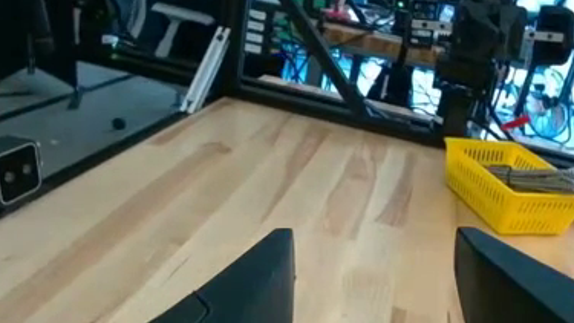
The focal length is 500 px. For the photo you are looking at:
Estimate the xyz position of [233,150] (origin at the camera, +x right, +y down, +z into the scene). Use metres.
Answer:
(-0.063, -0.013, 0.616)

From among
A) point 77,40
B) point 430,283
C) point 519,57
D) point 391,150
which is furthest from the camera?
point 77,40

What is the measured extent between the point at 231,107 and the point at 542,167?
445 millimetres

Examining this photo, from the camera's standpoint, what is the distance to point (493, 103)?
706 mm

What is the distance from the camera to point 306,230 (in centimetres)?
46.6

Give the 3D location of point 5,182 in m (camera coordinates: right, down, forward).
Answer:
(-0.218, 0.017, 0.411)

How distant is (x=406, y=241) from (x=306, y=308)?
0.152 m

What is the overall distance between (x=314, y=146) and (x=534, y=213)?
0.295 meters

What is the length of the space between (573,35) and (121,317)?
526mm

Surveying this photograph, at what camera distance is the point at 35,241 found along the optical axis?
0.396 metres

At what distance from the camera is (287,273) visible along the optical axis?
0.089 m

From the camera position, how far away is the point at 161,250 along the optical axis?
0.408 metres

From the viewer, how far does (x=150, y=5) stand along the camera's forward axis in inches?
32.25

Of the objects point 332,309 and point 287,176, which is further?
point 287,176

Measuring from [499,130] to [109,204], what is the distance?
22.41 inches

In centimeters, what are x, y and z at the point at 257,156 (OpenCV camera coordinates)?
(-3.3, -0.5, 61.3)

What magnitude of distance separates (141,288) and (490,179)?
0.360m

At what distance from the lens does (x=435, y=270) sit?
434 millimetres

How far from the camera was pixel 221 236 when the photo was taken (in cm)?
43.8

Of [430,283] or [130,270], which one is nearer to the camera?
[130,270]

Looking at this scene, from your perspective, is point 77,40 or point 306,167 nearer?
point 306,167

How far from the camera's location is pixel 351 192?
0.558 metres

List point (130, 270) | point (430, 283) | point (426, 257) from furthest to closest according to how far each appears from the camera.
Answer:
point (426, 257), point (430, 283), point (130, 270)
